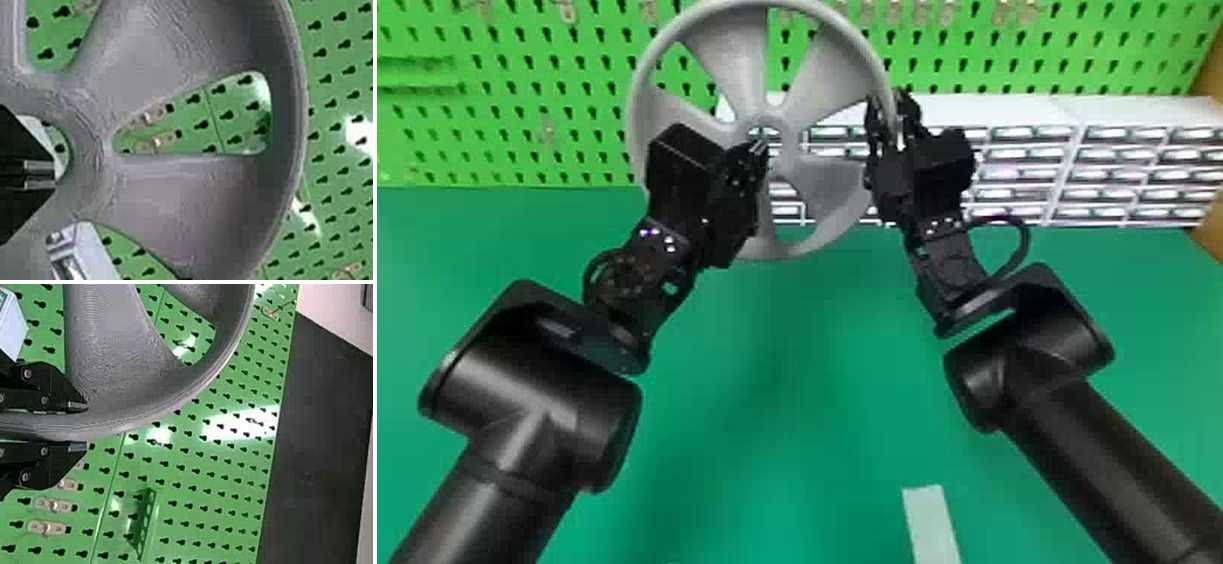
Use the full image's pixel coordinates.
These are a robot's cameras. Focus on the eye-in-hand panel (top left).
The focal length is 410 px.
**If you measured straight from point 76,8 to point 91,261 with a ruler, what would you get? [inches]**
15.6 inches.

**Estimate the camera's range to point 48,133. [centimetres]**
70.7 centimetres.

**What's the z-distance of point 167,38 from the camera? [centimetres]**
21.1 centimetres.

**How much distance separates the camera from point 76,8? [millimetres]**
656 millimetres.

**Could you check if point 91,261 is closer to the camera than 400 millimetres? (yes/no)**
No.

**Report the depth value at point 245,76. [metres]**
0.731 metres.

